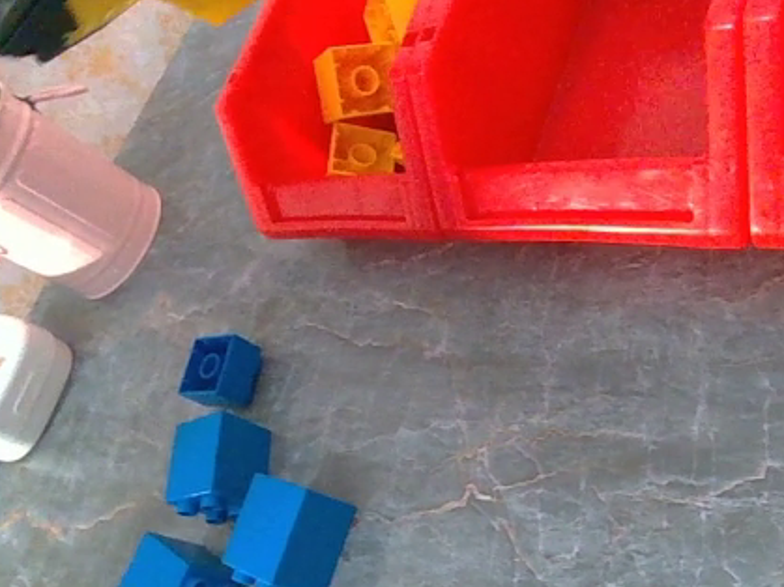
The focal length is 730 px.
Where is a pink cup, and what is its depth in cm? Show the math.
Position in the image: (38, 200)
Edges: (13, 262), (91, 146)
Size in the image = √((91 − 13)² + (262 − 146)²) = 140 px
Real size ≈ 9.0 cm
Distance = focal length × real size ÷ size in the image = 730 × 9.0 ÷ 140 = 46.9 cm
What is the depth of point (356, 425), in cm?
32.5
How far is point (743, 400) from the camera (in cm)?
23.6
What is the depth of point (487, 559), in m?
0.26
